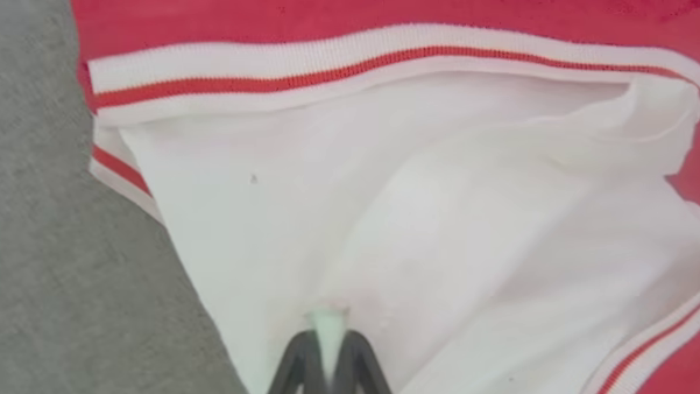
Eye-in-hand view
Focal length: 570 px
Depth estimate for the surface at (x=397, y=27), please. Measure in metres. 0.184
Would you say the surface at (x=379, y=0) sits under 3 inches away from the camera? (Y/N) N.
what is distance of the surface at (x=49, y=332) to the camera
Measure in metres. 0.185
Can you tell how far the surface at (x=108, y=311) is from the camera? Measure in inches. 7.3
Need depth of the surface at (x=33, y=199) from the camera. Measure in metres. 0.187
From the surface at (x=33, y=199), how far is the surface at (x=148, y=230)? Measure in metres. 0.039
